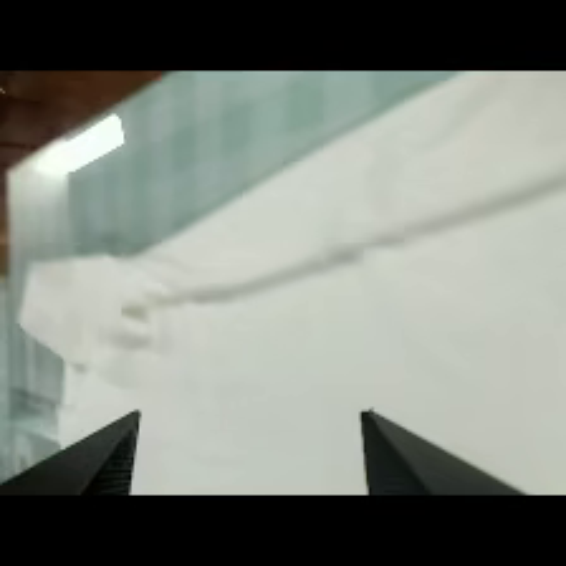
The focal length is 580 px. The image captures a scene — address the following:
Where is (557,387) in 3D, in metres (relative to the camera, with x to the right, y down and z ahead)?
(0.144, 0.034, 0.269)

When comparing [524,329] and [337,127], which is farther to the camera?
[337,127]

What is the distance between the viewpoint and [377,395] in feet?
1.157

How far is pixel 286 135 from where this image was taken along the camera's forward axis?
0.414 metres

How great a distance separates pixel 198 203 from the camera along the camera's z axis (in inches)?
20.23

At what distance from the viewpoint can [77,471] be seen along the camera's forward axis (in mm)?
144

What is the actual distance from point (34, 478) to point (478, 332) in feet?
0.774

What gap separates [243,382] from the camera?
463 mm

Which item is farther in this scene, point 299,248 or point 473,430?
point 299,248

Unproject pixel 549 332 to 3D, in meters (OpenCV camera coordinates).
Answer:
(0.142, 0.008, 0.271)

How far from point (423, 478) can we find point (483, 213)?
192 mm

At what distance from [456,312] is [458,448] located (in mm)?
73

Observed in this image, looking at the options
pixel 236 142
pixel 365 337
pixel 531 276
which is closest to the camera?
pixel 531 276

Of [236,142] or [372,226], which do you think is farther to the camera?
[236,142]

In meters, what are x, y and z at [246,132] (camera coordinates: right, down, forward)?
(0.001, -0.143, 0.452)

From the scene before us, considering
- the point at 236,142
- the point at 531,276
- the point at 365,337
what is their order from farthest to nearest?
the point at 236,142 > the point at 365,337 > the point at 531,276

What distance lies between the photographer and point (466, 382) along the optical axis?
1.003ft

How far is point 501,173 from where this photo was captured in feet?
0.940

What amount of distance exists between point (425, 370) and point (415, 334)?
21mm

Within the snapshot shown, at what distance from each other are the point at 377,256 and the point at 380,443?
19.5cm

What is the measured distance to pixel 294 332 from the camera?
0.412 m

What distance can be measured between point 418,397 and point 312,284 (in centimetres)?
11.0

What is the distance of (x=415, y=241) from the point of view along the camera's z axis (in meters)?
0.329
